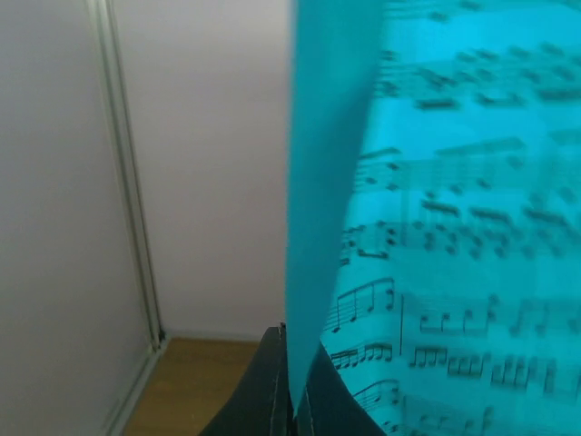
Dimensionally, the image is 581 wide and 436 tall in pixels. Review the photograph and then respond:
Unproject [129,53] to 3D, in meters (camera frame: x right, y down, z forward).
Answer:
(-0.264, -0.279, 0.583)

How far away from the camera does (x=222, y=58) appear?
57.8 cm

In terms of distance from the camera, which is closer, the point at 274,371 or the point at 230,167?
the point at 274,371

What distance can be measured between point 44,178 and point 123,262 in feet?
0.843

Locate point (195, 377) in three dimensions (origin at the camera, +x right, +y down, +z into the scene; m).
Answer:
(-0.184, 0.306, 0.696)

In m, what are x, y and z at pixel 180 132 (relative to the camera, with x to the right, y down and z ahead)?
(-0.194, -0.159, 0.632)

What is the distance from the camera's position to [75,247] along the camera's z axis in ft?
1.738

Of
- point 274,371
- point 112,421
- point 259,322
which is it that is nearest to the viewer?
point 274,371

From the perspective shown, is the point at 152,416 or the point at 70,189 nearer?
the point at 70,189

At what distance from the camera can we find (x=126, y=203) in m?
0.675

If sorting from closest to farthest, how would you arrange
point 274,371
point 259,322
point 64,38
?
point 274,371 → point 64,38 → point 259,322

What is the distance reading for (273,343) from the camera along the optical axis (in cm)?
8.2

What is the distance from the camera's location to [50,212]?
47.1 cm

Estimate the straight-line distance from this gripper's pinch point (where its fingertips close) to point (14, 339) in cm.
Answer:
47.5

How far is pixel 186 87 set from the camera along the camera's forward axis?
601 millimetres

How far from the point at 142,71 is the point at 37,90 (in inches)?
7.51

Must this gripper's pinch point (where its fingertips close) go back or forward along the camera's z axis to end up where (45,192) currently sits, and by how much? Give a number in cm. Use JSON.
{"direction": "forward", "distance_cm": 36.6}

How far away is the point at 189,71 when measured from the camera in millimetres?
589

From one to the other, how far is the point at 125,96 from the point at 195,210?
23.4cm

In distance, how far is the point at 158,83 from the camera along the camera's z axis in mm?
600

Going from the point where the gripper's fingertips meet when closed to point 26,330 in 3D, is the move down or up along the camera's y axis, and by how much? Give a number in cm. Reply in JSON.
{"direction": "down", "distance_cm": 10.1}

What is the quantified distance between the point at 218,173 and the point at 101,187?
7.80 inches

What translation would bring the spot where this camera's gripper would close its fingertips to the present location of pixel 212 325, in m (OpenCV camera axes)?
(-0.174, 0.202, 0.715)

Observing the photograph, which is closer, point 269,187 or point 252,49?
point 252,49

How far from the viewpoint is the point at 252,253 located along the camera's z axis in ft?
2.387

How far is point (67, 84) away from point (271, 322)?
58.2 cm

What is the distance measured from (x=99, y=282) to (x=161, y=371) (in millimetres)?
235
